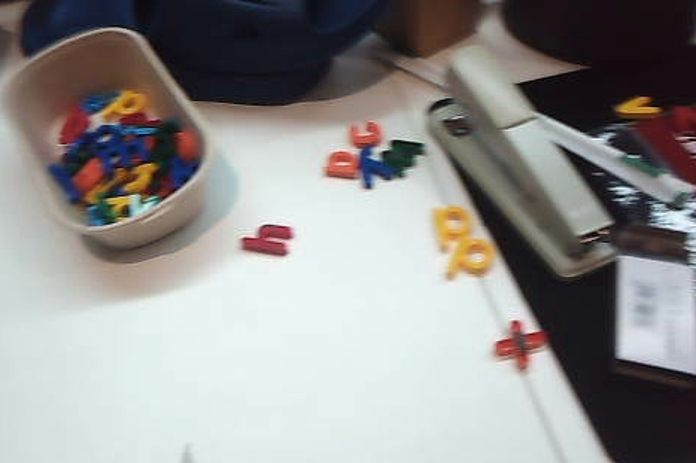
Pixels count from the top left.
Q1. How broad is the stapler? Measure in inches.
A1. Approx. 2.1 inches.

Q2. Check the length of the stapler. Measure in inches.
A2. Approx. 6.0 inches.

